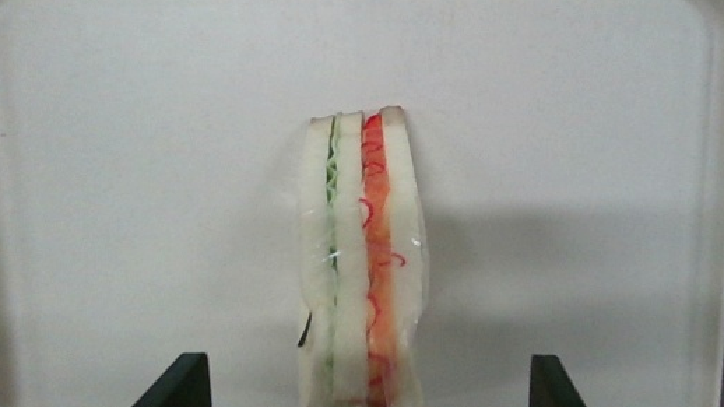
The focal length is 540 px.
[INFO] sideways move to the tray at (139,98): 0.122 m to the left
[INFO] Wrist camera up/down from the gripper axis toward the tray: up
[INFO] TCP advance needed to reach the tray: 0.115 m
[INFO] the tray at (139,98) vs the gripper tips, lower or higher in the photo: higher
